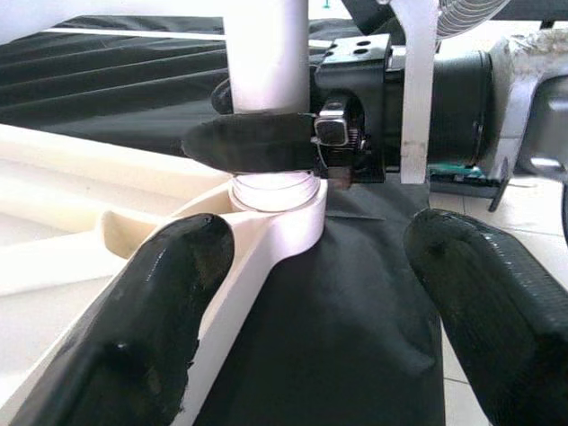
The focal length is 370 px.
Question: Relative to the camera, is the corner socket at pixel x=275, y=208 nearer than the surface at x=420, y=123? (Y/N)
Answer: N.

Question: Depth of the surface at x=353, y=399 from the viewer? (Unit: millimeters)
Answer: The range from the camera to the surface at x=353, y=399 is 167 millimeters.

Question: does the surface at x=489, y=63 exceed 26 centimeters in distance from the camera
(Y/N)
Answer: N.

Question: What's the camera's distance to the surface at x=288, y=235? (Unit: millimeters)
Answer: The depth of the surface at x=288, y=235 is 221 millimeters.

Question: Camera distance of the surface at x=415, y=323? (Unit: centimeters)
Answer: The camera is separated from the surface at x=415, y=323 by 19.4 centimeters.

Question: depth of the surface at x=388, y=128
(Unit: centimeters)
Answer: The camera sees the surface at x=388, y=128 at a depth of 14.0 centimeters.

